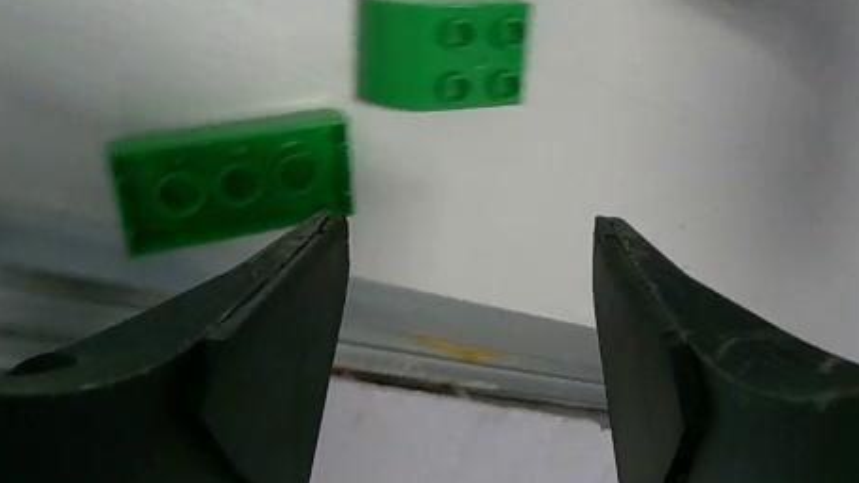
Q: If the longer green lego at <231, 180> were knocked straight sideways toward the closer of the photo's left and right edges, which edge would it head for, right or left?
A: Left.
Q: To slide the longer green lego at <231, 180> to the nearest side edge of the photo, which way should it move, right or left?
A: Left.
